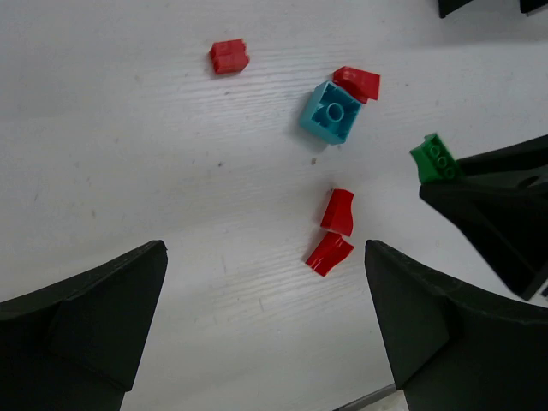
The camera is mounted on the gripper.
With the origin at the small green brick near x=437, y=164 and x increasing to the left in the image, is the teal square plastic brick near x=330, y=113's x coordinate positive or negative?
positive
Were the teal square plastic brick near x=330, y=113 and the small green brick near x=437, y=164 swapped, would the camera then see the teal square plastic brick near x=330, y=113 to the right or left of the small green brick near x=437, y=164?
right
